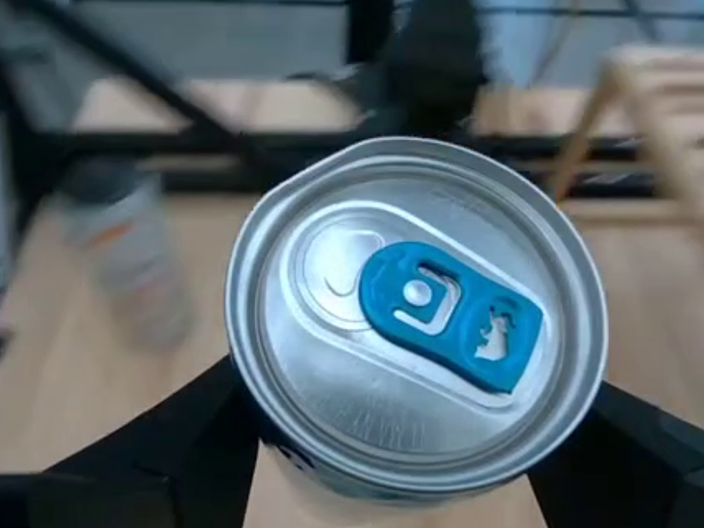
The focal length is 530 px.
Input: which one closer to camera, the surface at x=323, y=433 or the surface at x=224, y=35? Reply in plain English.
Output: That's the surface at x=323, y=433.
Input: What distance is the can at x=415, y=313 from the camera at in centimeters? Reply in plain English.
Output: 7.5 centimeters.
Input: Find the depth of the surface at x=382, y=413. Use centimeters. Reply in plain English.
Output: Depth: 7.1 centimeters.
Input: What depth would a depth sensor at the camera report for the surface at x=395, y=78 in centimeters? Reply in plain English.
Output: 42.9 centimeters or so.
Input: the camera and the surface at x=81, y=375 less than 20 centimeters apart?
Output: No.
Input: How far off is the surface at x=384, y=10 from whoever took this picture in centimeters? Reply in plain English.
Output: That's 84.3 centimeters.
